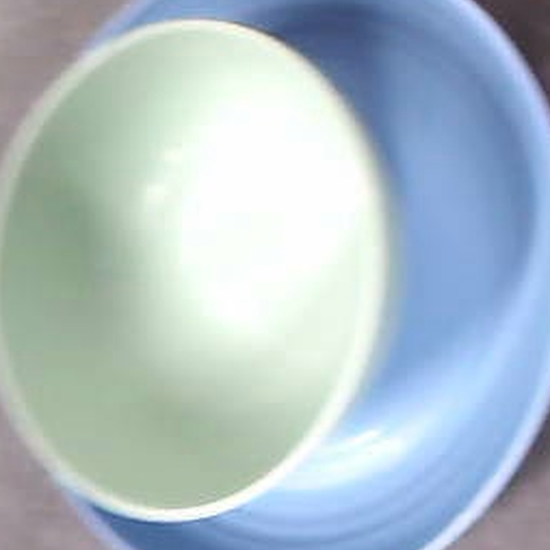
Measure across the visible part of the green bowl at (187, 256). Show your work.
Real span ≈ 14.2 cm
Edges: (165, 521), (203, 22)
Span in pixels = √((203 − 165)² + (521 − 22)²) = 500 px
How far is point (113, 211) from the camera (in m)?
0.333
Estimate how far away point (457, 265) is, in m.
0.286
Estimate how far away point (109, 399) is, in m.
0.306
